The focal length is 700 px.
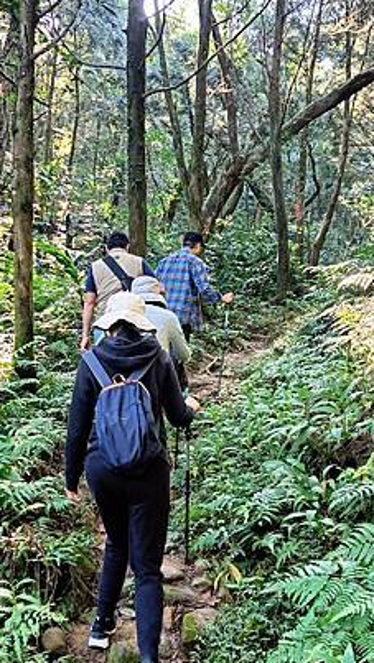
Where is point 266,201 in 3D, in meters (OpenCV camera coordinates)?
(2.41, -3.98, 21.25)

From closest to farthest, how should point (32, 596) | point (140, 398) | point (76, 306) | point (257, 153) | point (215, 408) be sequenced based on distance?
point (140, 398) < point (32, 596) < point (215, 408) < point (76, 306) < point (257, 153)

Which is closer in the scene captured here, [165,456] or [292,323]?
[165,456]

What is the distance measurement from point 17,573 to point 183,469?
95.3 inches

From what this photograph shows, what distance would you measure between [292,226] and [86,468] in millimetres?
24235

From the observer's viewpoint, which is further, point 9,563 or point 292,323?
point 292,323

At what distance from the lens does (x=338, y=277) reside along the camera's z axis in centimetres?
965

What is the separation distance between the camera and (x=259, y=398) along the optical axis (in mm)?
7406

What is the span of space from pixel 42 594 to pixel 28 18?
5.17 metres

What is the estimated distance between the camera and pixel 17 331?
7.29 m

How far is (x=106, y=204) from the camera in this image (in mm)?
20373

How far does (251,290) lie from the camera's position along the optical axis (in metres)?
15.8

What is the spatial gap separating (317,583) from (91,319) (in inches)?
164

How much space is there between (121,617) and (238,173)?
1325 centimetres

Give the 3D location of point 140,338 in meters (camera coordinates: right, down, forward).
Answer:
(-0.25, 0.03, 3.87)

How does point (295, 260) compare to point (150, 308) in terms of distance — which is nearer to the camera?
point (150, 308)

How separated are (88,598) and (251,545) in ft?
3.85

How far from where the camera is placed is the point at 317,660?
3.36m

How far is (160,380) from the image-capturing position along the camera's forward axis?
3899 millimetres

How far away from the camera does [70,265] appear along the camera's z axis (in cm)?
1195

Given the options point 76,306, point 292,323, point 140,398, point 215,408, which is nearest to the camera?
point 140,398

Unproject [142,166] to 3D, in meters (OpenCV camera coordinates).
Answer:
(-0.57, -2.11, 8.87)

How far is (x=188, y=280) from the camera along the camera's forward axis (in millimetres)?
8208
